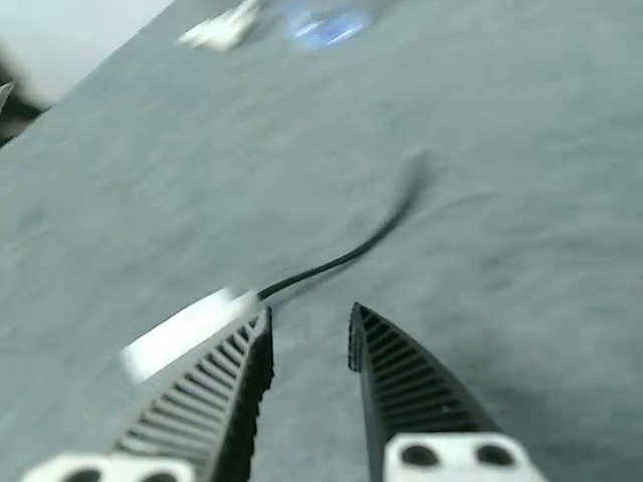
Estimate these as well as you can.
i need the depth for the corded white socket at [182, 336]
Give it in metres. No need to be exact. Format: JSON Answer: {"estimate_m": 0.21}
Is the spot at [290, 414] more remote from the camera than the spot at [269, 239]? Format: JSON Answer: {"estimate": false}
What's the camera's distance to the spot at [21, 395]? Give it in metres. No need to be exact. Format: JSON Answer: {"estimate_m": 0.22}
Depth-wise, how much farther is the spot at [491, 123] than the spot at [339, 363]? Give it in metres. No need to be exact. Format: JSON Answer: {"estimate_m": 0.08}
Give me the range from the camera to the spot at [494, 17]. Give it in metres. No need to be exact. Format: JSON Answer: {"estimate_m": 0.35}
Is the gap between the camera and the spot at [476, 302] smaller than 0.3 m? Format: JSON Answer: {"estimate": true}
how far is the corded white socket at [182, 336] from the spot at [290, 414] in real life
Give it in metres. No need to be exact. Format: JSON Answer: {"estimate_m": 0.06}
